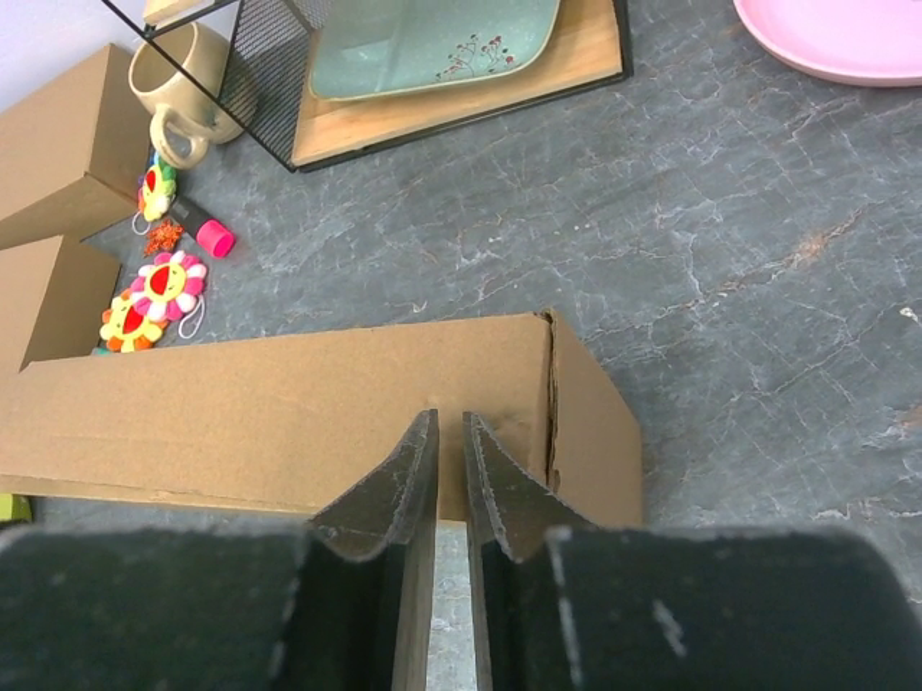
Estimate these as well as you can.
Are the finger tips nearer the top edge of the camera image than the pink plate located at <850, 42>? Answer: No.
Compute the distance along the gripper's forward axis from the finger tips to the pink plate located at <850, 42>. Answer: 0.265 metres.
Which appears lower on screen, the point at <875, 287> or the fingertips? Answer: The fingertips.
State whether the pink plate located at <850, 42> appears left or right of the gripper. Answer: Right.
